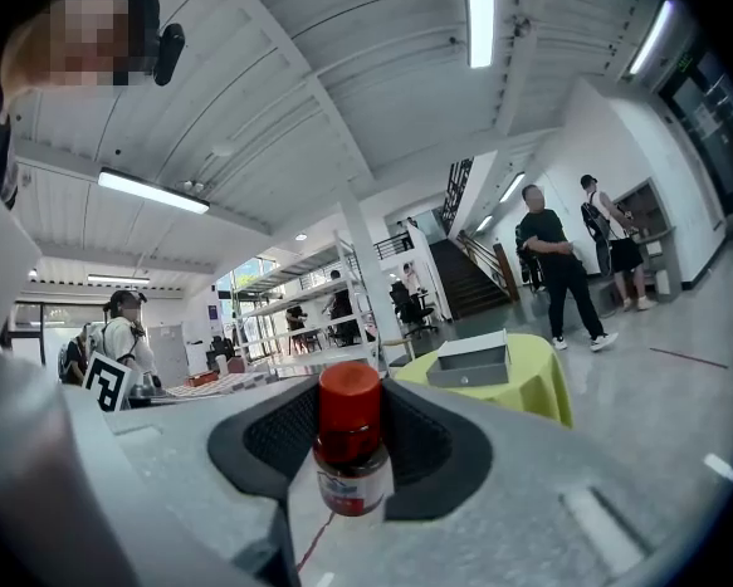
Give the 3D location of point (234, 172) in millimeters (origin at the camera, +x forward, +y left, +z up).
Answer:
(1585, 1439, 1327)

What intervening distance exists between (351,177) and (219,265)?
3212mm

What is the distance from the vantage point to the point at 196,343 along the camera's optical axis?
3.790 metres

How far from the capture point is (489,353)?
53.6 cm

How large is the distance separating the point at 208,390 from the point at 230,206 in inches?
90.44

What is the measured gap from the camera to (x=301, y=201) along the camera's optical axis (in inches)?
100.66

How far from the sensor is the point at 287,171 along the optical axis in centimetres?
189.7

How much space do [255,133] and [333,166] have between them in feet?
3.374

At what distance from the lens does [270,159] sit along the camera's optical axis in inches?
64.12

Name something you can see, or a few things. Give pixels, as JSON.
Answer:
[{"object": "small bottle", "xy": [348, 436]}]

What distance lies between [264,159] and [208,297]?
5.046 metres

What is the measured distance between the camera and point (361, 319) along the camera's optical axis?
1.904 meters

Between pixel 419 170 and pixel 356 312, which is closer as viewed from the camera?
pixel 356 312

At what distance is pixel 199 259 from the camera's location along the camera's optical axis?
292.5 cm

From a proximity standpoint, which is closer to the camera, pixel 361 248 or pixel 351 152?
pixel 351 152

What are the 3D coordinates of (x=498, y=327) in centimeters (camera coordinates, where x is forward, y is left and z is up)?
(227.8, -177.2, -46.3)

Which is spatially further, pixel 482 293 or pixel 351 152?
pixel 482 293

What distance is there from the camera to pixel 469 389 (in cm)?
46.1
